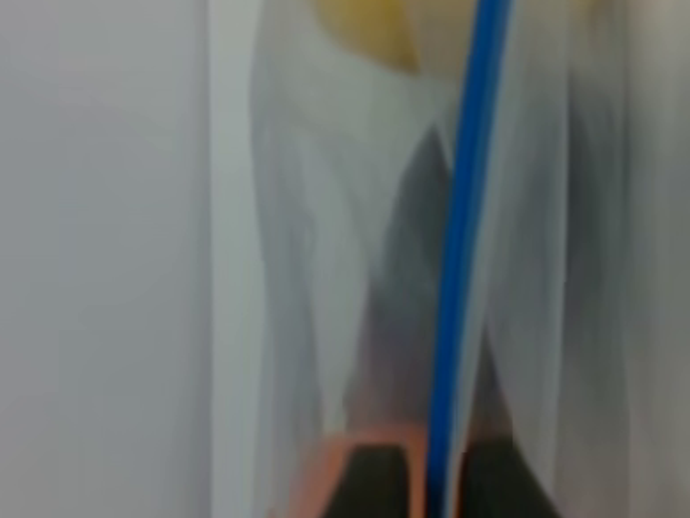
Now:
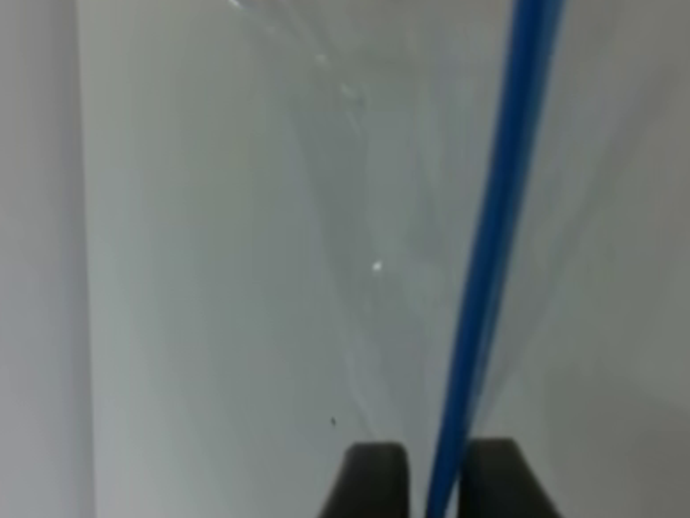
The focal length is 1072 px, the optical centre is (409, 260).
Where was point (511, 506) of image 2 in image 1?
on the gripper
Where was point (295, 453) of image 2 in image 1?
out of view
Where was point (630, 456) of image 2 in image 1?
out of view
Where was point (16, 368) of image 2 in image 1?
out of view
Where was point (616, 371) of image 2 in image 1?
out of view
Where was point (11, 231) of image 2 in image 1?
out of view
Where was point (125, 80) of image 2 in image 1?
out of view
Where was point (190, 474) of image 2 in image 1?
out of view
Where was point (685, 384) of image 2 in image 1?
out of view
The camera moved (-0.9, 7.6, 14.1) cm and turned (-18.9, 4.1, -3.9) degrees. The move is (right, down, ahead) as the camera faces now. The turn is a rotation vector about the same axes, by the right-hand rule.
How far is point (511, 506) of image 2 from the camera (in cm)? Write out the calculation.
In image 1: it moves with the camera, so can't triangulate
Depth ~ 10.4 cm
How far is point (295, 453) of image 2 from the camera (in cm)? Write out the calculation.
In image 1: out of view, so can't triangulate
Depth ~ 39.1 cm
